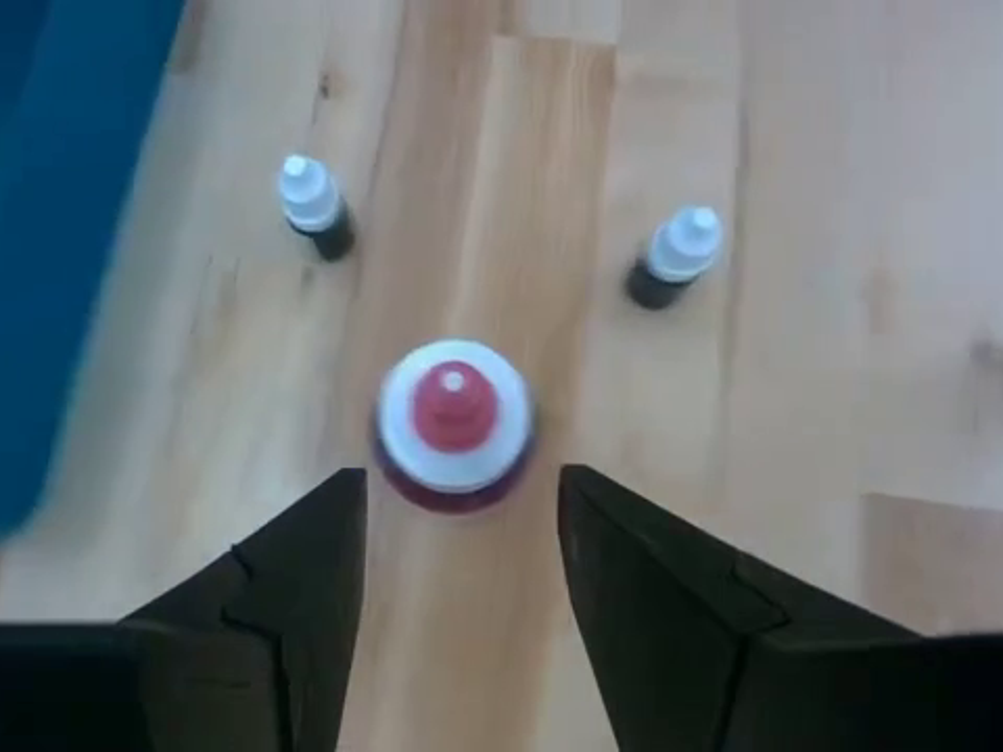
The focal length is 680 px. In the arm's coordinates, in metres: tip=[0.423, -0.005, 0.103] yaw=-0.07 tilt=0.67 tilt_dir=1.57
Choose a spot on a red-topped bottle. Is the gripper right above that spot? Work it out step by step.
Red-topped bottle: pixel (454, 416)
Going straight down, the gripper lands at: (459, 551)
Offset right in the picture: about -0.002 m
Offset up in the picture: about 0.015 m
Picture right, in the arm's axes = (cos(yaw), sin(yaw)) = (cos(-0.07), sin(-0.07)) = (0.998, -0.070)
Picture up, in the arm's axes = (-sin(yaw), cos(yaw)) = (0.070, 0.998)
Move = offset right * picture right + offset up * picture up = -0.002 * (0.998, -0.070) + 0.015 * (0.070, 0.998) = (-0.001, 0.015) m
Goal = tip + move = (0.423, -0.005) + (-0.001, 0.015) = (0.422, 0.010) m
Length of the move = sqrt((-0.001)^2 + 0.015^2) = 0.015 m
Lined up (within 0.02 m)? 0.015 < 0.02, so yes
